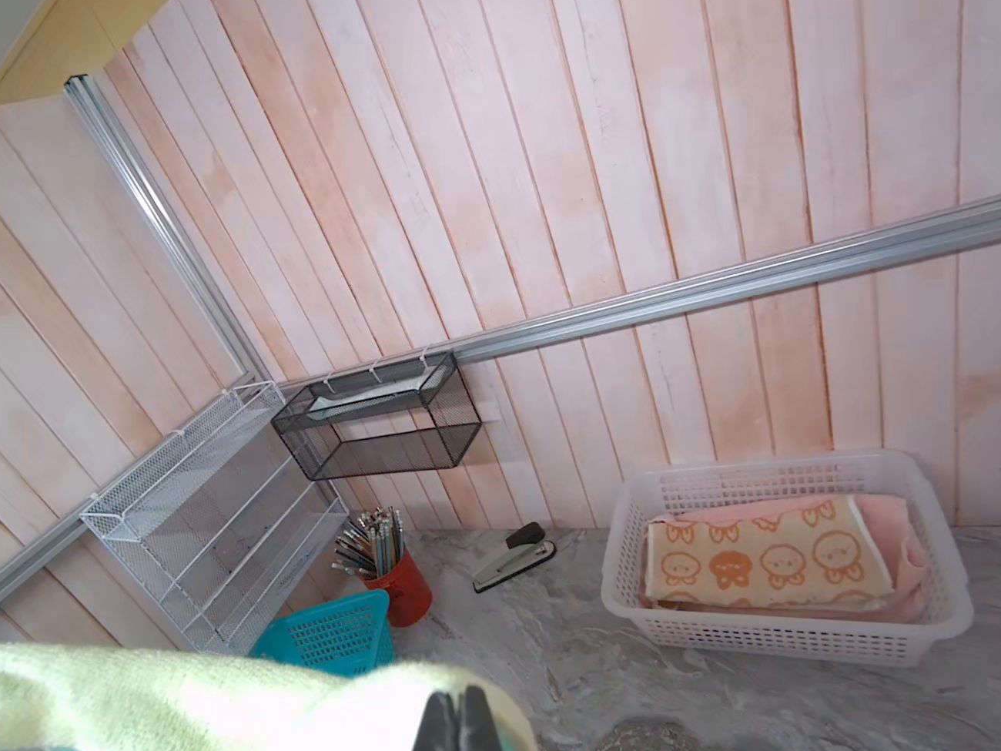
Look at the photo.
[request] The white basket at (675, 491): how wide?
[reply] around 249 millimeters
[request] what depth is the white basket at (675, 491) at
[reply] around 808 millimeters
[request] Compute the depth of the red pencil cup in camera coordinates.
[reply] around 881 millimeters
